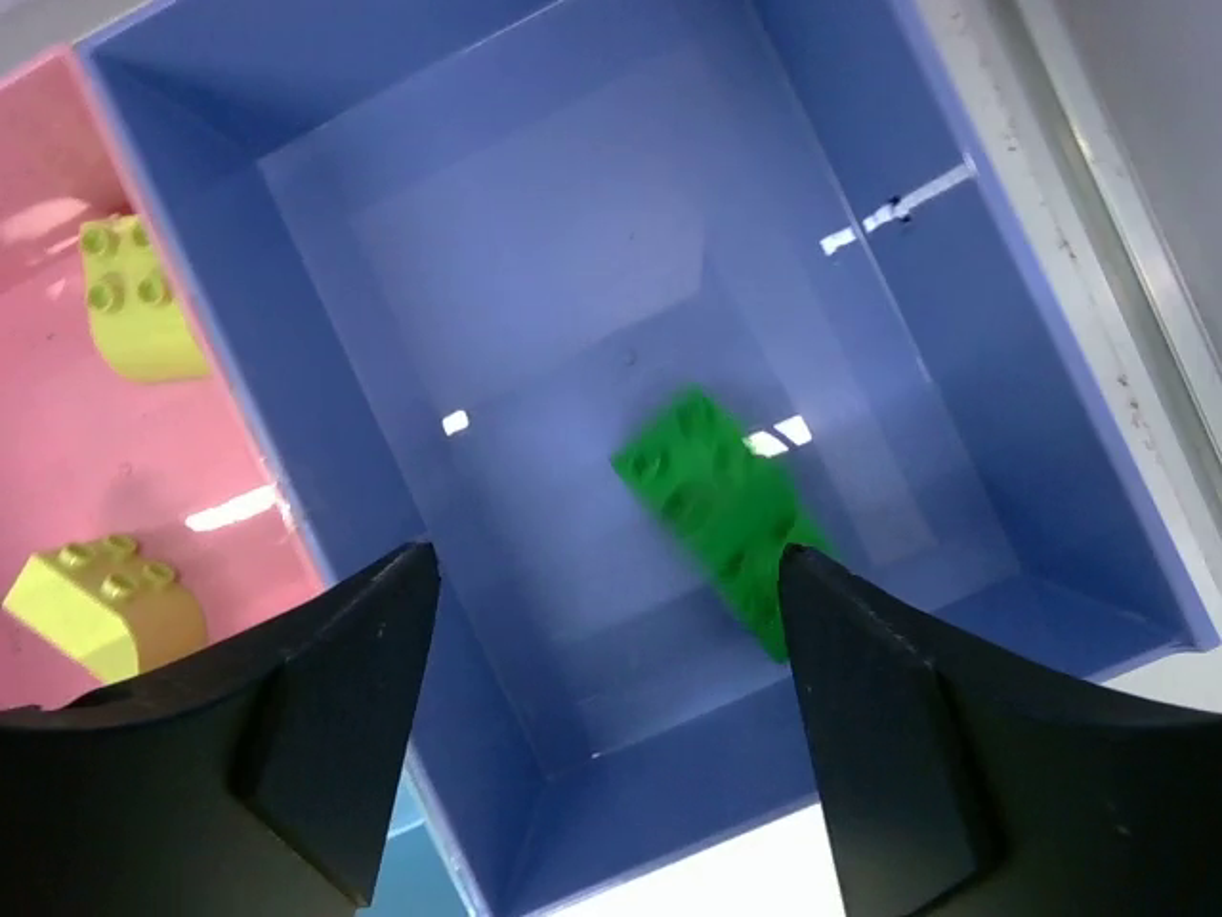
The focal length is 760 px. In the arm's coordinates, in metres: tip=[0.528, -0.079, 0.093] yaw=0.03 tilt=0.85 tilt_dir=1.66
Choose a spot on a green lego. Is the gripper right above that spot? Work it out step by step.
Green lego: at (718, 495)
Where the gripper would land: (628, 521)
Error right in the image: about 0.025 m
Error up in the image: about 0.009 m
Image right, in the arm's axes = (cos(yaw), sin(yaw)) = (cos(0.03), sin(0.03)) = (1.000, 0.030)
Image up, in the arm's axes = (-sin(yaw), cos(yaw)) = (-0.030, 1.000)
Move = error right * image right + error up * image up = 0.025 * (1.000, 0.030) + 0.009 * (-0.030, 1.000) = (0.025, 0.010) m
Target = tip + move = (0.528, -0.079) + (0.025, 0.010) = (0.553, -0.069) m
Length of the move = sqrt(0.025^2 + 0.010^2) = 0.027 m
Lined up (within 0.02 m)? 0.027 >= 0.02, so no
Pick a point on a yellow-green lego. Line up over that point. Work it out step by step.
Yellow-green lego: at (138, 323)
Where the gripper would land: (628, 521)
Error right in the image: about -0.143 m
Error up in the image: about 0.060 m
Image right, in the arm's axes = (cos(yaw), sin(yaw)) = (cos(0.03), sin(0.03)) = (1.000, 0.030)
Image up, in the arm's axes = (-sin(yaw), cos(yaw)) = (-0.030, 1.000)
Move = error right * image right + error up * image up = -0.143 * (1.000, 0.030) + 0.060 * (-0.030, 1.000) = (-0.145, 0.056) m
Target = tip + move = (0.528, -0.079) + (-0.145, 0.056) = (0.383, -0.023) m
Length of the move = sqrt((-0.145)^2 + 0.056^2) = 0.155 m
Lined up already (within 0.02 m)? 0.155 >= 0.02, so no
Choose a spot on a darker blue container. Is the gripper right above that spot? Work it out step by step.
Darker blue container: at (464, 228)
Where the gripper would land: (628, 521)
Error right in the image: about -0.049 m
Error up in the image: about 0.091 m
Image right, in the arm's axes = (cos(yaw), sin(yaw)) = (cos(0.03), sin(0.03)) = (1.000, 0.030)
Image up, in the arm's axes = (-sin(yaw), cos(yaw)) = (-0.030, 1.000)
Move = error right * image right + error up * image up = -0.049 * (1.000, 0.030) + 0.091 * (-0.030, 1.000) = (-0.052, 0.090) m
Target = tip + move = (0.528, -0.079) + (-0.052, 0.090) = (0.476, 0.011) m
Length of the move = sqrt((-0.052)^2 + 0.090^2) = 0.104 m
Lined up (within 0.02 m)? 0.104 >= 0.02, so no
